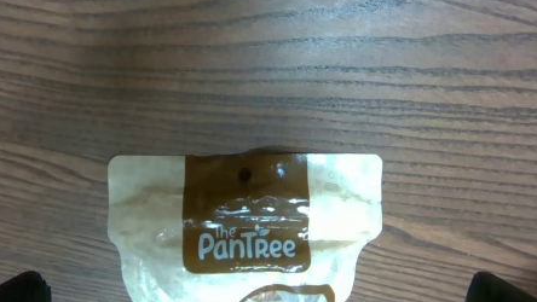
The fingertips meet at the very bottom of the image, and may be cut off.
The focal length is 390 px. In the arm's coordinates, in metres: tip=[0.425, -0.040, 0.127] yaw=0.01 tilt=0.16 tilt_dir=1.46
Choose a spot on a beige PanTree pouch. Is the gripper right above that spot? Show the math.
Beige PanTree pouch: pixel (242, 228)
Where the gripper would land: (244, 146)
Offset right in the picture ≈ 0.000 m
Offset up in the picture ≈ -0.041 m
Picture right, in the arm's axes = (cos(yaw), sin(yaw)) = (cos(0.01), sin(0.01)) = (1.000, 0.010)
Picture up, in the arm's axes = (-sin(yaw), cos(yaw)) = (-0.010, 1.000)
Move = offset right * picture right + offset up * picture up = 0.000 * (1.000, 0.010) + (-0.041) * (-0.010, 1.000) = (0.000, -0.041) m
Target = tip + move = (0.425, -0.040) + (0.000, -0.041) = (0.425, -0.081) m
Distance to move = sqrt(0.000^2 + (-0.041)^2) = 0.041 m
Lined up (within 0.02 m)? 0.041 >= 0.02, so no
